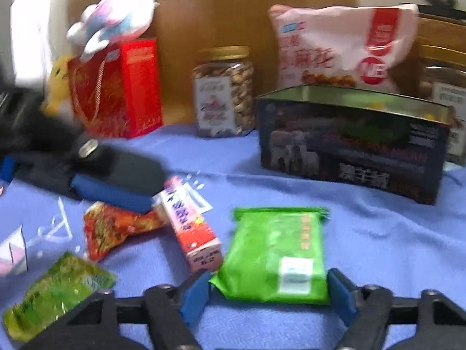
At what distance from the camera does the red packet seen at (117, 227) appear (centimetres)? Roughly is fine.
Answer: 18
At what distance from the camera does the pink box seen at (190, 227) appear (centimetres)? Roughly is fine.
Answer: 16
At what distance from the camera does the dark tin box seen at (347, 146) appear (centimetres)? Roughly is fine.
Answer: 22
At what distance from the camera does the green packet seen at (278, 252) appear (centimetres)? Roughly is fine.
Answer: 13
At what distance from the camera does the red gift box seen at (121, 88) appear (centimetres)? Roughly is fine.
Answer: 40
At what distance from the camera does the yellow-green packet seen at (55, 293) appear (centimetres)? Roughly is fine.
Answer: 13
